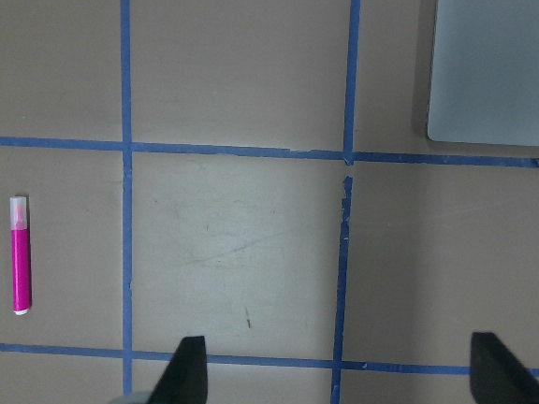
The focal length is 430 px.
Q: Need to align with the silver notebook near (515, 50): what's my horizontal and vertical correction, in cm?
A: 20.4 centimetres right / 16.6 centimetres up
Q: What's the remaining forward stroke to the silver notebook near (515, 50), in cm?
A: 30.7 centimetres
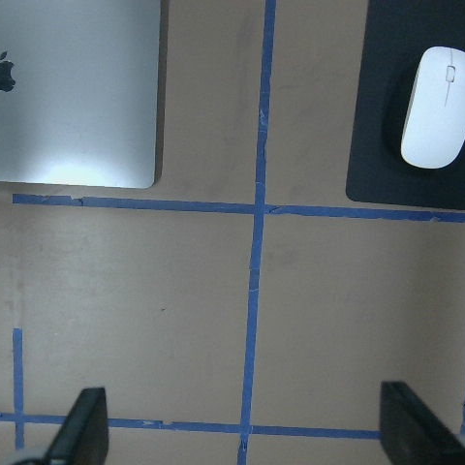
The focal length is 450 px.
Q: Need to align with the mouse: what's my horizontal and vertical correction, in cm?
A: 20.2 centimetres right / 14.4 centimetres up
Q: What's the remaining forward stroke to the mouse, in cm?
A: 27.3 centimetres
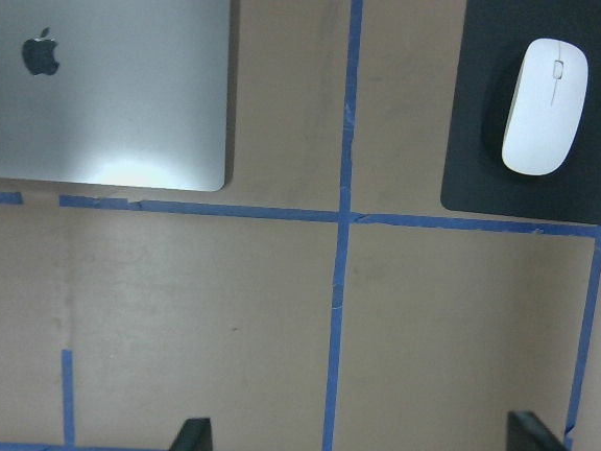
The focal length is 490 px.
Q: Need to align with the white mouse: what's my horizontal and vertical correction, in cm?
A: 17.3 centimetres right / 14.9 centimetres up
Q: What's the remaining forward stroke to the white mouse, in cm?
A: 25.8 centimetres
